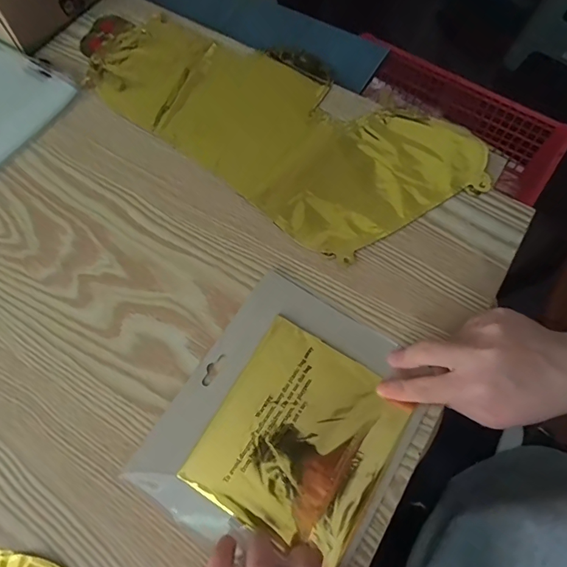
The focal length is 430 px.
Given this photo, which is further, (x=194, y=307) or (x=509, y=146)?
(x=509, y=146)

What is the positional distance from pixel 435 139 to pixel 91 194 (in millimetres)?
345

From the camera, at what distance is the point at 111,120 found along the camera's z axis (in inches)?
17.46

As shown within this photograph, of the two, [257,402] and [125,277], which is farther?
[125,277]

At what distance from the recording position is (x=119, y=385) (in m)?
0.336

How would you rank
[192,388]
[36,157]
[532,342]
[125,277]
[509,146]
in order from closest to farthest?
[532,342] → [192,388] → [125,277] → [36,157] → [509,146]

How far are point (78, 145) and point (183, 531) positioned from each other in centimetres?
36.8

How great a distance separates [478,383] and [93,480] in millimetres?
278

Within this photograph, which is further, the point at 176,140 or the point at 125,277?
the point at 176,140

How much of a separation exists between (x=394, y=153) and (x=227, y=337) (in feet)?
0.799

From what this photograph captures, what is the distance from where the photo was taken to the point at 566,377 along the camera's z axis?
0.934 feet

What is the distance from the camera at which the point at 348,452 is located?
0.316 meters

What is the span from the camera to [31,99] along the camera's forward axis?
0.444 metres

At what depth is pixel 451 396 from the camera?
29.6 cm

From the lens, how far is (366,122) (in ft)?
1.439

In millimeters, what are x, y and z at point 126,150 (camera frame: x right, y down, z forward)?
(-159, -135, 431)

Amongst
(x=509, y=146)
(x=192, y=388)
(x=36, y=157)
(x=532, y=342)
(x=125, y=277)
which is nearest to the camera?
(x=532, y=342)

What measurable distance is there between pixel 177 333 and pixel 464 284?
248mm

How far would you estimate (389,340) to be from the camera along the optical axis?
352mm

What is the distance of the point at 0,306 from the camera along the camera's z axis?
1.185 feet

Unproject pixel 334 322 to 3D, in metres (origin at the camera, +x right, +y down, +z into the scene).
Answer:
(0.042, 0.032, 0.357)

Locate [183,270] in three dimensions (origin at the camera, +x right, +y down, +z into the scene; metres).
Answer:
(-0.088, -0.012, 0.377)

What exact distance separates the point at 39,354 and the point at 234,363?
0.160m
